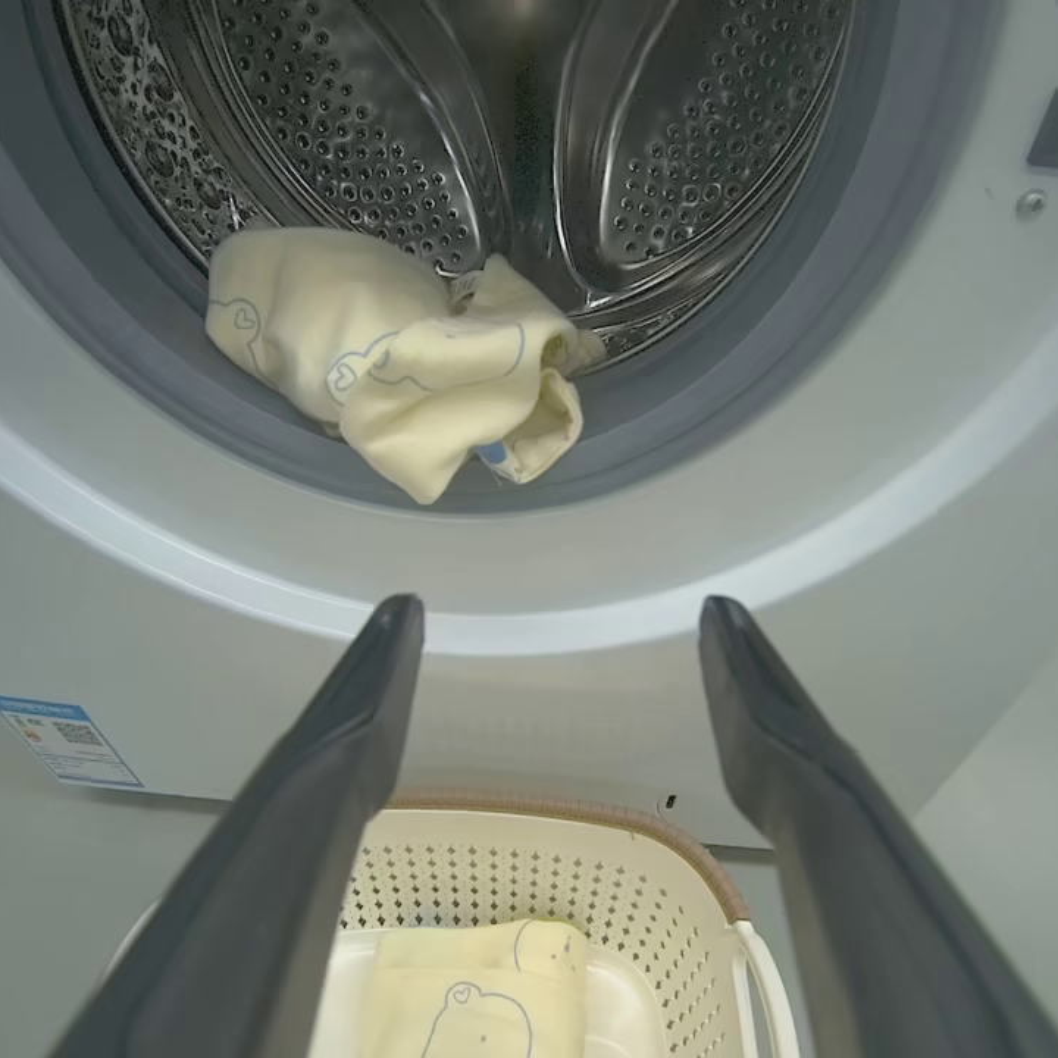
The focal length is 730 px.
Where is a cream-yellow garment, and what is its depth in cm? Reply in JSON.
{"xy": [479, 989], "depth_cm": 38.4}
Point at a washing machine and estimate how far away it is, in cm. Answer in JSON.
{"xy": [944, 237], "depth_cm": 22.5}
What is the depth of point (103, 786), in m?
0.496
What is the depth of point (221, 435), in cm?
29.9
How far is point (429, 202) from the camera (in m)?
0.575
